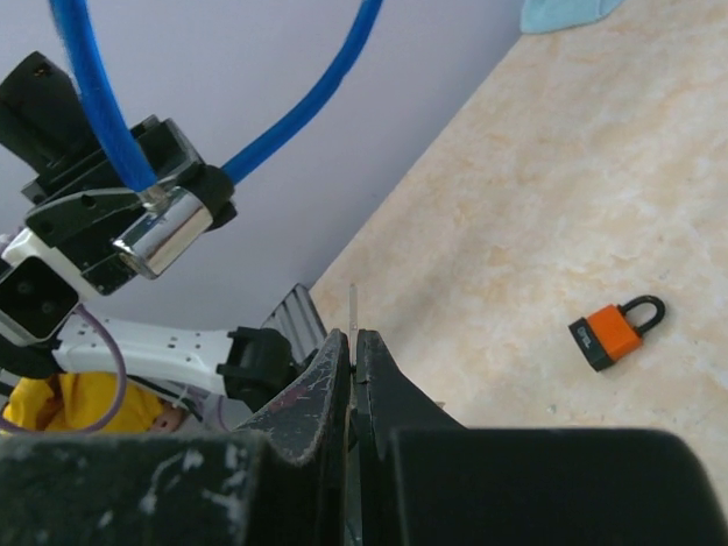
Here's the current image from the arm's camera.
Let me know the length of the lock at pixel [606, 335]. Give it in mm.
~73mm
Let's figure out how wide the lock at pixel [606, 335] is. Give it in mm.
~40mm
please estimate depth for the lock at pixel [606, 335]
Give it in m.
~0.400m
